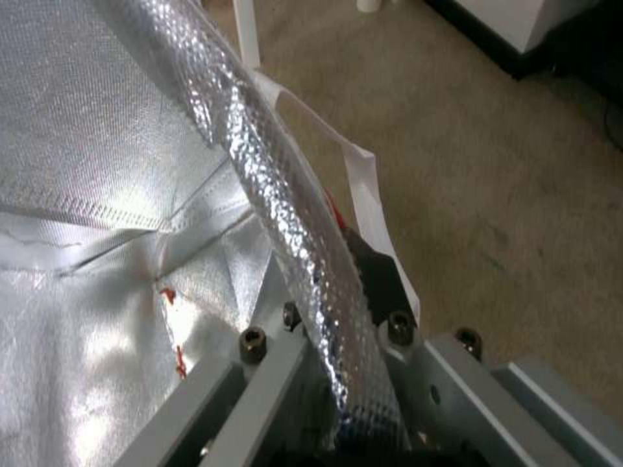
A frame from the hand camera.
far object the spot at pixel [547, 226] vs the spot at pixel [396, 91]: The spot at pixel [396, 91].
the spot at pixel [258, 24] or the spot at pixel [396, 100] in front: The spot at pixel [396, 100].
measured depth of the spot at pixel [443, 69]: 87.2 cm.
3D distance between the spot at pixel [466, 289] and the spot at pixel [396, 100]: 42.7 cm.
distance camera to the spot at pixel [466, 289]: 58.8 cm.
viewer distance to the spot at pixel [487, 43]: 86.9 cm.
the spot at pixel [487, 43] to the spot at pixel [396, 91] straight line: 28.5 cm.
